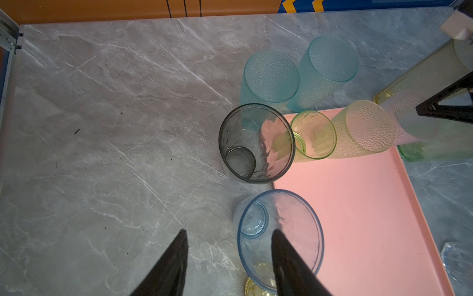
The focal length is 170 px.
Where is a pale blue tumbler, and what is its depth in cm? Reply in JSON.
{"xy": [327, 67], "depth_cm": 24.2}
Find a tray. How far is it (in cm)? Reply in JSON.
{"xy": [381, 257], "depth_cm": 29.0}
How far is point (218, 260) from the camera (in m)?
0.266
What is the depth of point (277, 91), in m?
0.224
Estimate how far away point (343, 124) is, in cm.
23.8
